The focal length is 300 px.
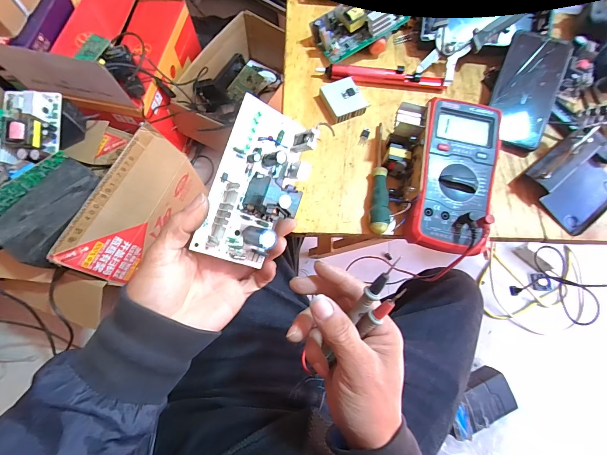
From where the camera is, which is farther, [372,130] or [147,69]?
[147,69]

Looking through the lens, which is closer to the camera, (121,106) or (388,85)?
(388,85)

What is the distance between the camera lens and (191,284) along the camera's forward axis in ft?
0.89

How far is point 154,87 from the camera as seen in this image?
30.21 inches

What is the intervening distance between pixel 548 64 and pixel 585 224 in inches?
8.44

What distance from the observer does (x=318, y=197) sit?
0.38m

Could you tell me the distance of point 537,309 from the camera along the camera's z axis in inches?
36.63

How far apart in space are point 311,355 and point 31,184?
617 millimetres

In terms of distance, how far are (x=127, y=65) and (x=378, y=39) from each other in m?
0.64

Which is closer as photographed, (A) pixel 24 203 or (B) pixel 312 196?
(B) pixel 312 196

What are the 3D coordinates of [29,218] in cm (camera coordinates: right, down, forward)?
(-49.2, -1.7, 53.7)

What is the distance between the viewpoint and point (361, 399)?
0.23m

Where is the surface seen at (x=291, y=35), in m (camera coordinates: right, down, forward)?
(-0.018, -0.291, 0.455)

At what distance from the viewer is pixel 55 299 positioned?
1.925ft

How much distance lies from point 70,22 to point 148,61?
29.2 centimetres

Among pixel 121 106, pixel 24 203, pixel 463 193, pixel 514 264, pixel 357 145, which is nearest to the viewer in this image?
pixel 463 193

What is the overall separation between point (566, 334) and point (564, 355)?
0.17 metres

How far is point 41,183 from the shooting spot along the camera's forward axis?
56.4cm

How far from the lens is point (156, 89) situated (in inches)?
30.54

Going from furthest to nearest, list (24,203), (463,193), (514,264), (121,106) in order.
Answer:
(514,264) → (121,106) → (24,203) → (463,193)

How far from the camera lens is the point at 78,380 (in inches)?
8.82

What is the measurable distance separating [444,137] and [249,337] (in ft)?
1.14

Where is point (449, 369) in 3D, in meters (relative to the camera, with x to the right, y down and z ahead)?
(0.218, 0.213, 0.447)
